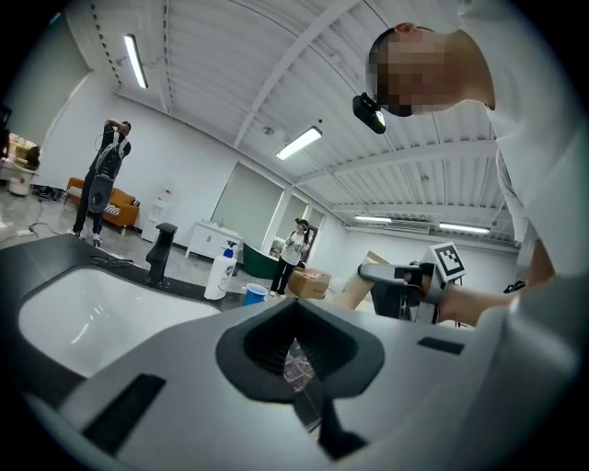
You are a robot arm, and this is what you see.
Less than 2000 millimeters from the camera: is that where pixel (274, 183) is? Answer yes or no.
no
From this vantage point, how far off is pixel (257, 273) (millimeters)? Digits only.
3086
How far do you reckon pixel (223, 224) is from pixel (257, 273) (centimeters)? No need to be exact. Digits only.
150
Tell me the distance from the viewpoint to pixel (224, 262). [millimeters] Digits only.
398
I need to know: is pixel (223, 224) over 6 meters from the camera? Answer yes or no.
no
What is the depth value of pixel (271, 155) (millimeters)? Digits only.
3203
